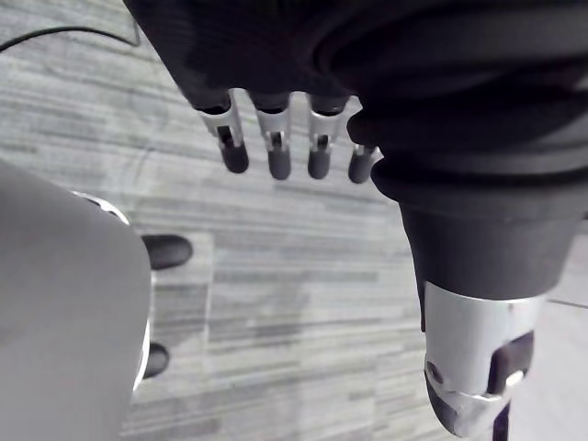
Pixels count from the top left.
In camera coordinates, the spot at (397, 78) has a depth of 6.1 cm.
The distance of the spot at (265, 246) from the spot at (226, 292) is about 12.9 cm.
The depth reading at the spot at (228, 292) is 59.6 cm.
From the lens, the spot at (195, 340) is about 56.8 cm away.
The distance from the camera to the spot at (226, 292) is 59.4 cm.
